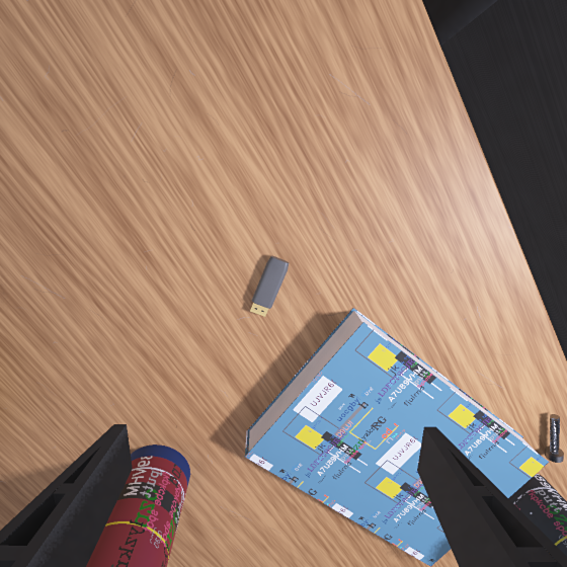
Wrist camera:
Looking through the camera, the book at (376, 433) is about 302 mm away.
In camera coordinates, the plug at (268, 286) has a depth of 286 mm.
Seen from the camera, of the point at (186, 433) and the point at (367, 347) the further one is the point at (186, 433).
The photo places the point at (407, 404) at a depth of 296 mm.
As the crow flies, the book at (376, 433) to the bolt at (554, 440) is 195 mm.
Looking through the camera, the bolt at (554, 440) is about 344 mm away.
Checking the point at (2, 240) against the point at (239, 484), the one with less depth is the point at (2, 240).
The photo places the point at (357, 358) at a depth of 281 mm.
